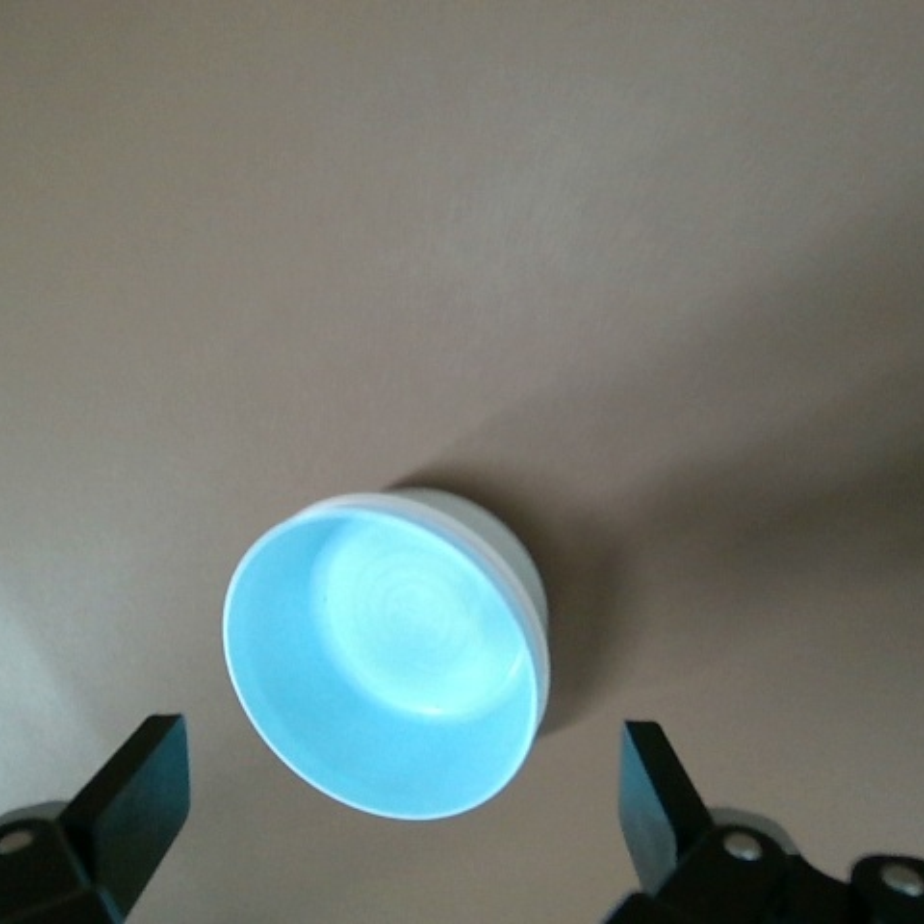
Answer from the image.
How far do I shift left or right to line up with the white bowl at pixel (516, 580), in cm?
Right: 3.1 centimetres.
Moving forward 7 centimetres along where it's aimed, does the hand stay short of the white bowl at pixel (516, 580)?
Yes.
